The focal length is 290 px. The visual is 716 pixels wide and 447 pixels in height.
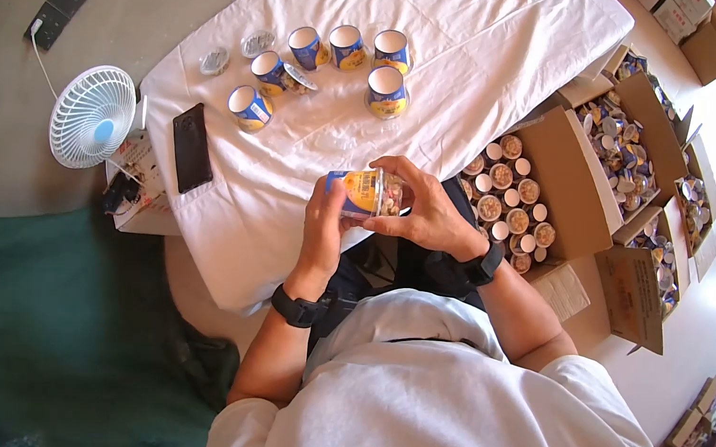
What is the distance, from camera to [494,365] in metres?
0.238

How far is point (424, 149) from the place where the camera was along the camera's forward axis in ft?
1.308

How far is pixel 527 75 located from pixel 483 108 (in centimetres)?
11.5

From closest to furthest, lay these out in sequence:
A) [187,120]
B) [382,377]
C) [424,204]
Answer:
[382,377], [424,204], [187,120]

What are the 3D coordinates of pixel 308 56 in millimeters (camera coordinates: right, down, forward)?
(-80, -266, 407)

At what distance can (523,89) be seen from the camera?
37.7 cm

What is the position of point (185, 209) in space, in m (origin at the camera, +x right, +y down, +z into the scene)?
(-0.300, -0.019, 0.442)

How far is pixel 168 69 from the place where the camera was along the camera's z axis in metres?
0.487

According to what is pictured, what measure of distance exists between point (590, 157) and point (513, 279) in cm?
58.8

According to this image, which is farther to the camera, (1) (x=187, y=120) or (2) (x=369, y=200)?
(1) (x=187, y=120)

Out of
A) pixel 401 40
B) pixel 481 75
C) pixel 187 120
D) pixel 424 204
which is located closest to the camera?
pixel 424 204

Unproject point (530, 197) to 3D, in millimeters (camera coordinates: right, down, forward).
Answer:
(472, -64, 695)

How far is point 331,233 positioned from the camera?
0.966 feet

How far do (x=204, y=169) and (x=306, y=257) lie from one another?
26.9 cm

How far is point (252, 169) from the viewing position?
0.426m

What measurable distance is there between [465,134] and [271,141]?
0.295 m

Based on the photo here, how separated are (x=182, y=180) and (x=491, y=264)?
1.618 feet

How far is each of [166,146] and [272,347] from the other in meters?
0.420

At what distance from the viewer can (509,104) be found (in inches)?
14.69

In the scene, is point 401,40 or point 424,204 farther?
point 401,40

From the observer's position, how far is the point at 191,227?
43.3 cm

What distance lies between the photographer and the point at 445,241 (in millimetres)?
302

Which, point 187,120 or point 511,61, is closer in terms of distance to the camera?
point 511,61
